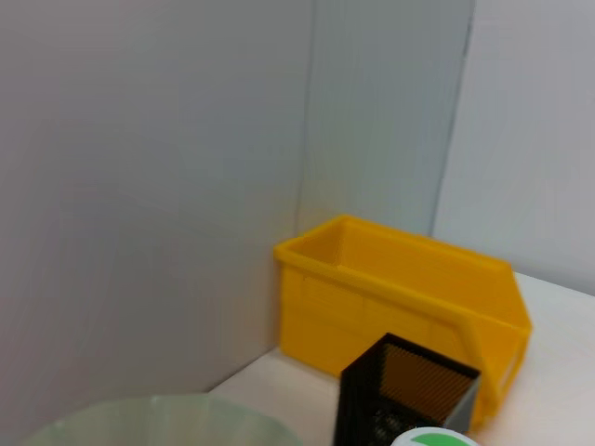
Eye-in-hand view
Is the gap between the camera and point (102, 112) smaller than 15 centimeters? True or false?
false
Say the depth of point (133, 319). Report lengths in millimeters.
410 millimeters
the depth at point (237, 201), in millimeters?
469 millimeters
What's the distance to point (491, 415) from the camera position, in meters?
0.463 meters
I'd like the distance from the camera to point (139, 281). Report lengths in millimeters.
405 millimeters
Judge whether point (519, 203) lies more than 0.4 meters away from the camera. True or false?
true
